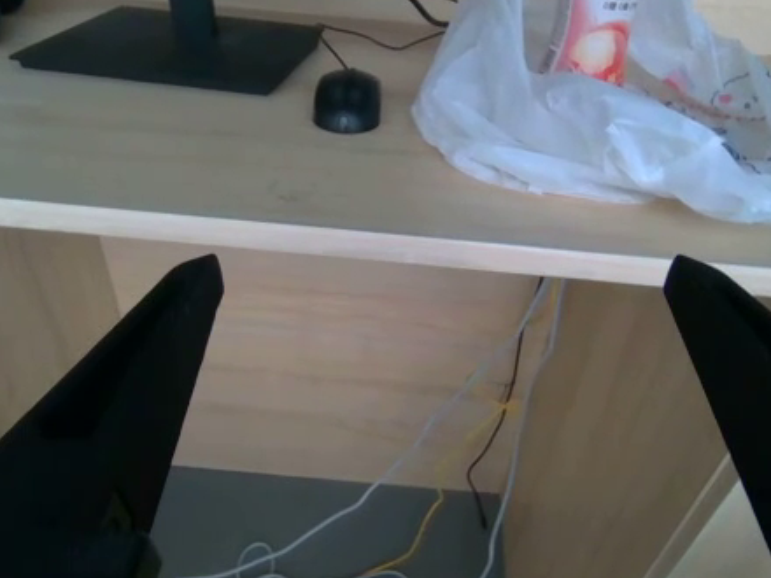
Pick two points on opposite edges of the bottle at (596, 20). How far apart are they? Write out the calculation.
Physical size ≈ 5.3 cm
Edge pixels: (555, 12), (629, 27)
Apparent size = √((629 − 555)² + (27 − 12)²) = 76 px
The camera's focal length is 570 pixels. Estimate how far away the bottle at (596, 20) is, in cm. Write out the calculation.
Depth = focal length × physical size ÷ apparent size = 570 × 5.3 ÷ 76 = 39.8 cm
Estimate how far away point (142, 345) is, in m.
0.095
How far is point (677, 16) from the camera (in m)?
0.496
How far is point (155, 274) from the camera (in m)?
0.923
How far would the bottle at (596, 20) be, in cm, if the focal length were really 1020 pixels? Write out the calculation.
Depth = focal length × physical size ÷ apparent size = 1020 × 5.3 ÷ 76 = 71.1 cm
